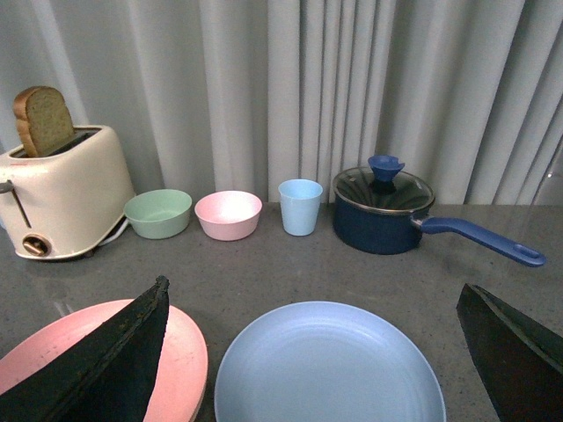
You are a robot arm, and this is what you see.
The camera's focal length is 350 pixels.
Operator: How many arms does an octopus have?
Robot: Eight arms
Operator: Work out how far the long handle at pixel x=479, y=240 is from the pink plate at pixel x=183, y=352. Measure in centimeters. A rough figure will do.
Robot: The distance is about 39 centimetres.
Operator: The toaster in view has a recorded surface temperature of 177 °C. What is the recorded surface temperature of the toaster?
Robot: The toaster's recorded surface temperature is 177 °C.
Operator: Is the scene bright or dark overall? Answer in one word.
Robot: Bright
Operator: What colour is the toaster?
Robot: Cream or off-white
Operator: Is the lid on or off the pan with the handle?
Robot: The lid is on the pan.
